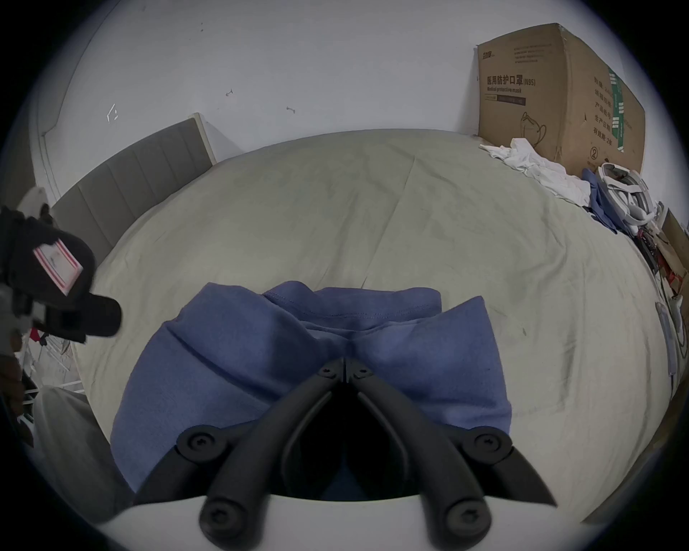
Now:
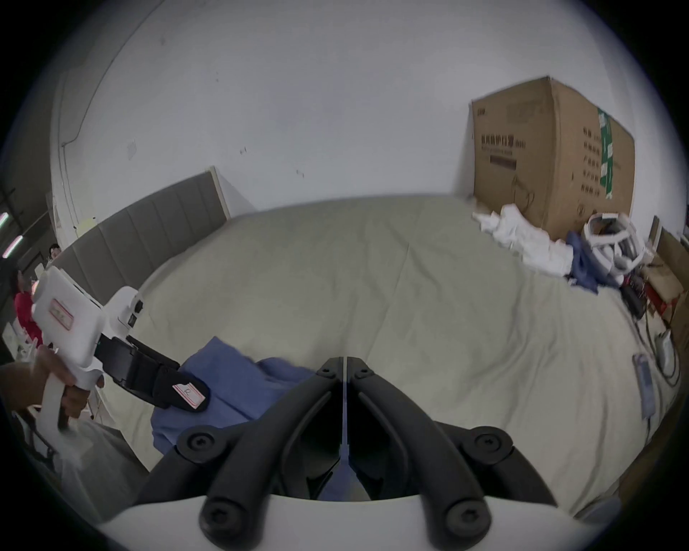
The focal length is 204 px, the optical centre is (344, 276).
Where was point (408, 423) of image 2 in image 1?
on the gripper
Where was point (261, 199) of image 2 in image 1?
[248, 140]
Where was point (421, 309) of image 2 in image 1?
[439, 204]
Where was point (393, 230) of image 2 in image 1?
[395, 148]
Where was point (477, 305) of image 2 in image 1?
[503, 208]
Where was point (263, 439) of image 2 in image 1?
on the gripper
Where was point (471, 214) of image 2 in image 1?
[479, 145]
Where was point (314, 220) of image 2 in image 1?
[306, 148]
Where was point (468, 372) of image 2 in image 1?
[512, 270]
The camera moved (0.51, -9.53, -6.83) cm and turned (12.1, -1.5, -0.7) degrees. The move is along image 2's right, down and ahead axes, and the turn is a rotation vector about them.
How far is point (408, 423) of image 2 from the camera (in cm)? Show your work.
Same point in image 1: it moves with the camera, so can't triangulate
Depth ≈ 5.3 cm
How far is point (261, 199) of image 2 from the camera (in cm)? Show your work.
Same point in image 1: (248, 140)
Lens distortion: too large to triangulate
Depth ≈ 114.3 cm
